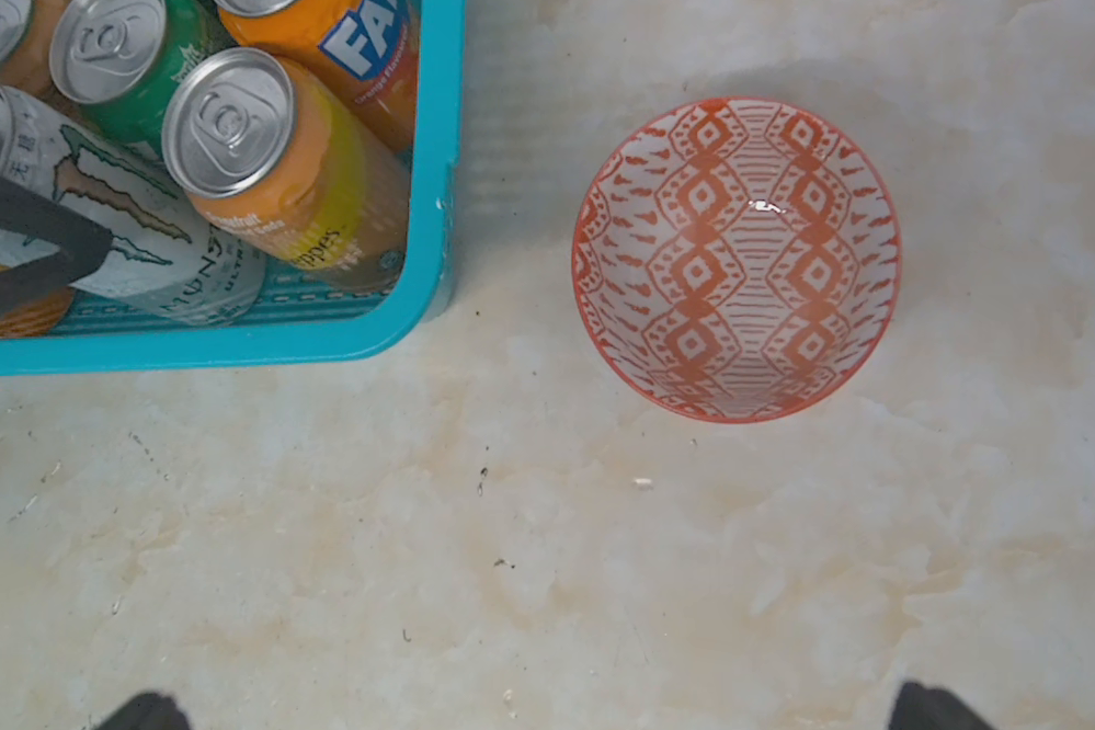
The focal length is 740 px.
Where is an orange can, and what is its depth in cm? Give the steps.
Pixel: (283, 167)
Opposite edges: (255, 245), (333, 95)
Apparent size = sqrt((333 - 255)^2 + (245 - 95)^2) = 169 px
Physical size: about 5.9 cm
Depth = focal length * physical size / apparent size = 740 * 5.9 / 169 = 25.8 cm
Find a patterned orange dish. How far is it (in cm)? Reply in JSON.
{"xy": [736, 239], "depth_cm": 30.8}
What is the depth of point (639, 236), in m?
0.31
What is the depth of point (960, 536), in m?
0.28
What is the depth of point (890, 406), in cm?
29.0
